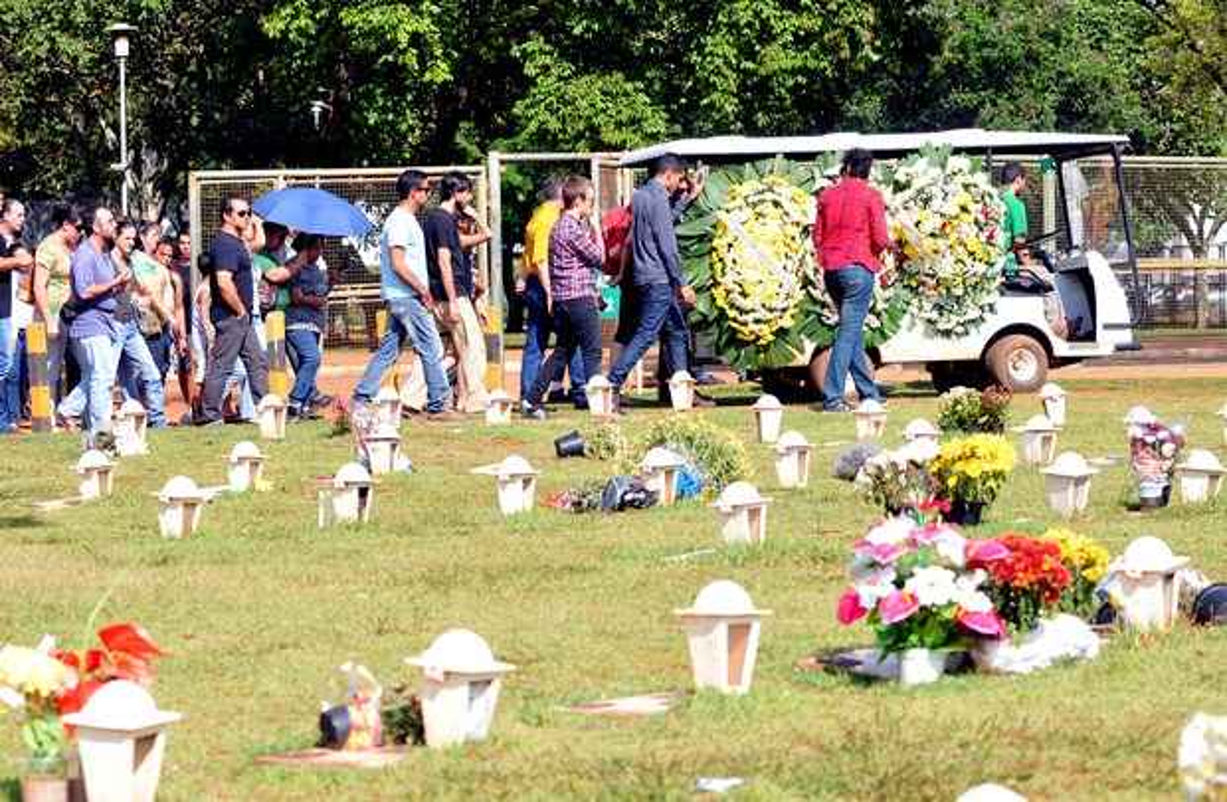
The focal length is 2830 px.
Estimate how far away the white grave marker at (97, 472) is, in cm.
1765.6
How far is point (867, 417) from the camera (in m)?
20.02
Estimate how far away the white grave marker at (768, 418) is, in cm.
2025.0
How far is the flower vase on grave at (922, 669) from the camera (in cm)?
923.4
